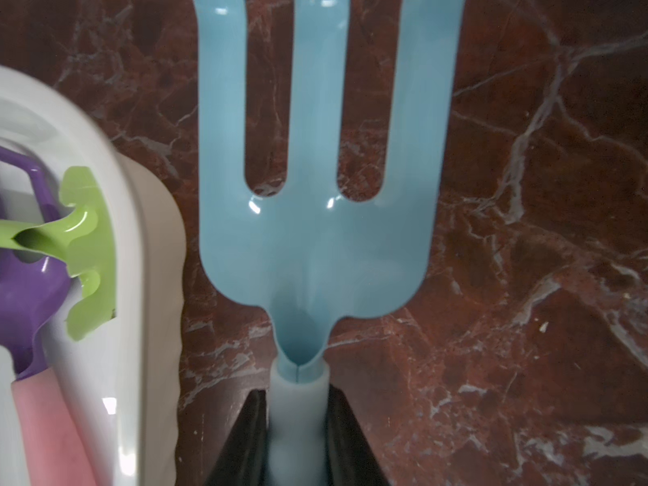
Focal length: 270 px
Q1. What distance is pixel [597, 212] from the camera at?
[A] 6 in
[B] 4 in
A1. A

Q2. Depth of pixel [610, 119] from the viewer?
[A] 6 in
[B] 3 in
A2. A

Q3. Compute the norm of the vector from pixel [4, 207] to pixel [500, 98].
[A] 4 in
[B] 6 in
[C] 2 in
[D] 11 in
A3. D

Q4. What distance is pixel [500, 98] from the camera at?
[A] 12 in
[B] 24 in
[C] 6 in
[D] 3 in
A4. C

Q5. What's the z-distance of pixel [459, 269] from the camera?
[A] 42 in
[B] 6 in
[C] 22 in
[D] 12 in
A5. B

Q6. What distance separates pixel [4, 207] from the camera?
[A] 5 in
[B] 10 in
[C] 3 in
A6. A

